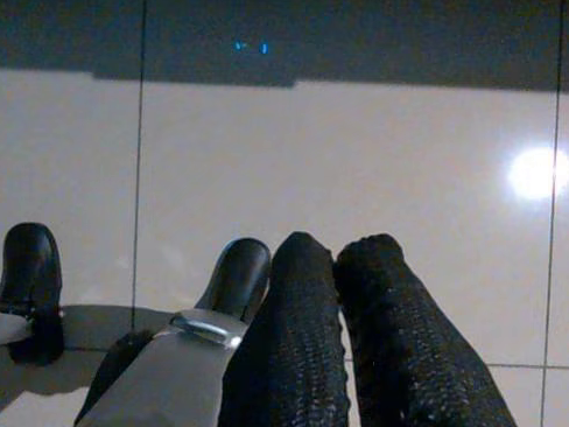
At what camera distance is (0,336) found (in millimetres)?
528

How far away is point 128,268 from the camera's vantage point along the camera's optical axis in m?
0.642

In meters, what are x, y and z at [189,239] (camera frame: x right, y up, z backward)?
(-0.128, -0.036, -0.641)

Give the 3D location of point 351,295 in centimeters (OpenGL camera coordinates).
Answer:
(1.2, -1.4, -8.1)

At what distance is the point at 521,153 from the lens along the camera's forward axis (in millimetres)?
619

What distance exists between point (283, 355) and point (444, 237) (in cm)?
60.9

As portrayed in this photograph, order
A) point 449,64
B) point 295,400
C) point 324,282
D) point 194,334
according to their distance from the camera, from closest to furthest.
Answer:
1. point 295,400
2. point 324,282
3. point 194,334
4. point 449,64

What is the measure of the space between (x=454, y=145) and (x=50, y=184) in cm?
54.6

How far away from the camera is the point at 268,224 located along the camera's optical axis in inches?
25.14

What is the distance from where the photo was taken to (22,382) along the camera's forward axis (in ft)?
2.111

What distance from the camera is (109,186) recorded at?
642mm

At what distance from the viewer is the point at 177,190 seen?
25.25 inches

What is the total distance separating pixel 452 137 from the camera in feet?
2.029

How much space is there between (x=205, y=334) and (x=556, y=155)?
21.76 inches

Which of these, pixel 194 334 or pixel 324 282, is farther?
pixel 194 334

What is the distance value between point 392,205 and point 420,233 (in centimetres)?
5.5

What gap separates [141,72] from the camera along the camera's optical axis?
642 millimetres

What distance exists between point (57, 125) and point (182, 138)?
16.9cm

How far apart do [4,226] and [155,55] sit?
1.014 ft

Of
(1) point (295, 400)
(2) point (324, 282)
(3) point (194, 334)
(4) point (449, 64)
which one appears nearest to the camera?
(1) point (295, 400)

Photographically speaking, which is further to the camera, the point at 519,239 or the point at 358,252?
the point at 519,239

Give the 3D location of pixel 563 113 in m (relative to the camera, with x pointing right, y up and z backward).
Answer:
(0.375, 0.134, -0.611)
